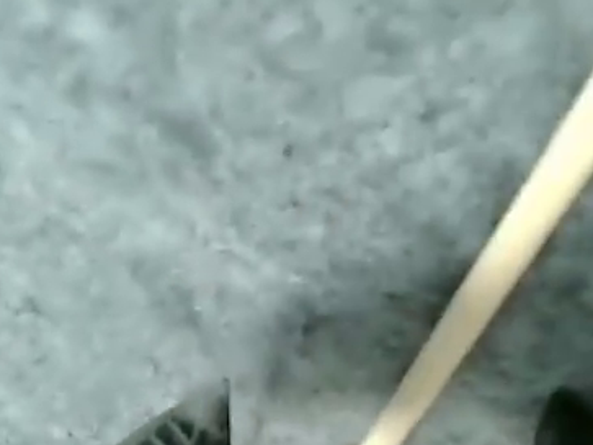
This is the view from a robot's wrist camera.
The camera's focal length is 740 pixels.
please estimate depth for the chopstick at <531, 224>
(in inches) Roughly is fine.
Maybe 4 in.
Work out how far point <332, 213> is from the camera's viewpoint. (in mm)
That's 99 mm.
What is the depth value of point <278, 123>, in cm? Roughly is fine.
I'd say 9 cm.
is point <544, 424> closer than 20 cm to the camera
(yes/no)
Yes.
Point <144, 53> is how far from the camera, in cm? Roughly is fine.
Somewhere near 9 cm.
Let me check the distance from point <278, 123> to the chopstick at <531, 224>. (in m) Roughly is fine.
approx 0.03 m
